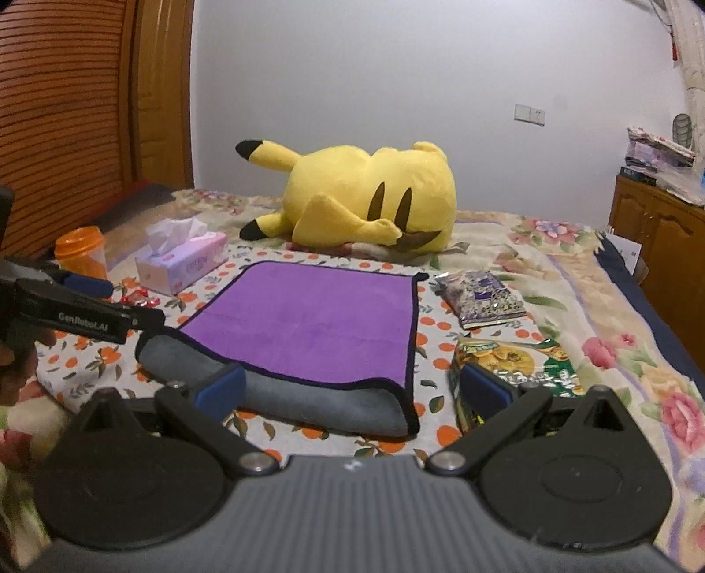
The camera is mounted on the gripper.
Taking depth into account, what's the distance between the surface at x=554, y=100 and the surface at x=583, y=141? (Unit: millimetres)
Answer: around 271 mm
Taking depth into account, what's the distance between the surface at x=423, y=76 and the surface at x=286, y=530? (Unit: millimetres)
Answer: around 1772 mm
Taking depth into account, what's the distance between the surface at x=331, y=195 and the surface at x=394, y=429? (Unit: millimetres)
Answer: around 500 mm
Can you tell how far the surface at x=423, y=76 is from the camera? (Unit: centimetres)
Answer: around 137.1 cm
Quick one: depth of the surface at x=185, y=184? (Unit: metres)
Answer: around 1.800 m
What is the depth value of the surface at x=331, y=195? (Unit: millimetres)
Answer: around 644 mm
